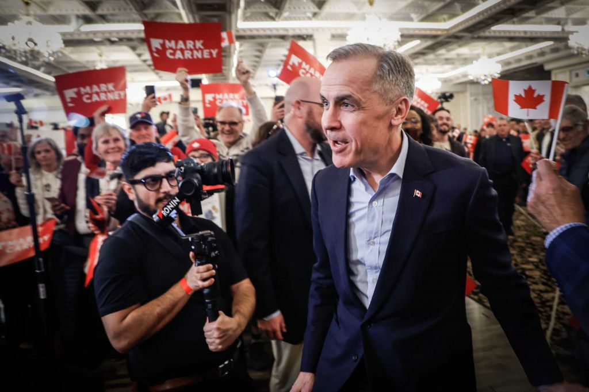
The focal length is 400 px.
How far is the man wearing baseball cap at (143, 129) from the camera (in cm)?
364.5
